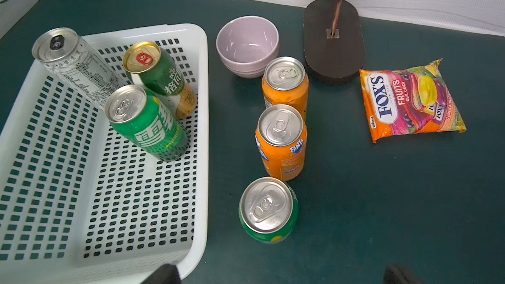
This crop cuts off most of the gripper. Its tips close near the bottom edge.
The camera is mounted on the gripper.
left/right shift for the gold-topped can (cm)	17 to the left
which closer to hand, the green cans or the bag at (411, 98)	green cans
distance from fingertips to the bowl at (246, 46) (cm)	45
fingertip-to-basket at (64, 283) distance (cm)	28
